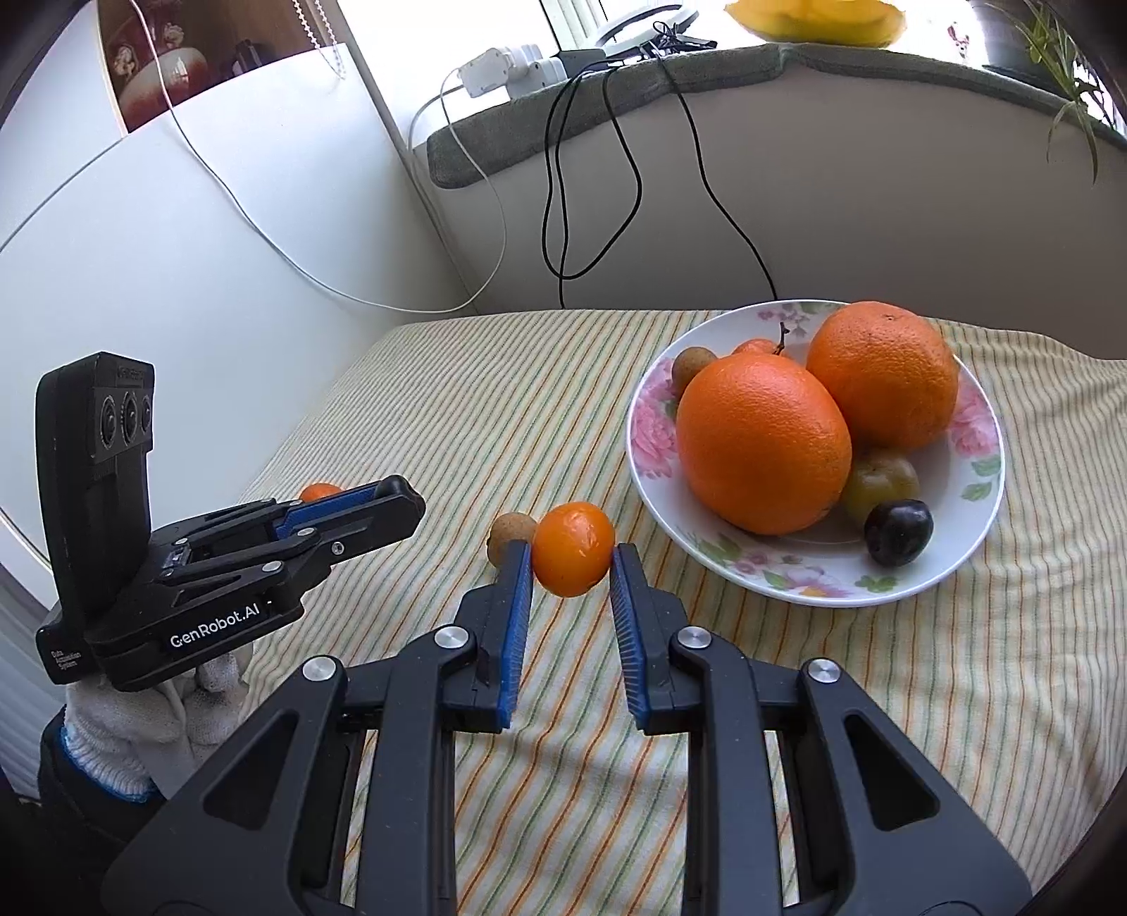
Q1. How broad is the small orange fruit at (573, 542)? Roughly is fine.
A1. 1 inch

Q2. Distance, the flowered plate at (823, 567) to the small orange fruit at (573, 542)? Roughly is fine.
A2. 4 inches

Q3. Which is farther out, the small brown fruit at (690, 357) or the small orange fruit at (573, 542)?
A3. the small brown fruit

